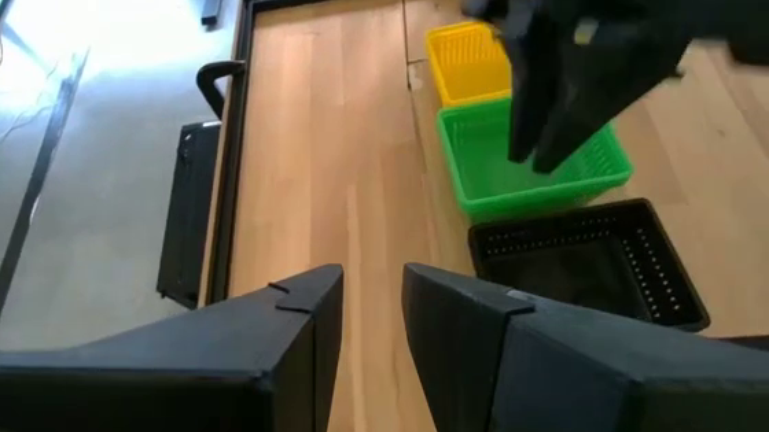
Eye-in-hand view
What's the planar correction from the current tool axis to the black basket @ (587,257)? right 24.3 cm, down 14.3 cm
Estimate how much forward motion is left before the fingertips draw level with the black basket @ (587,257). 30.3 cm
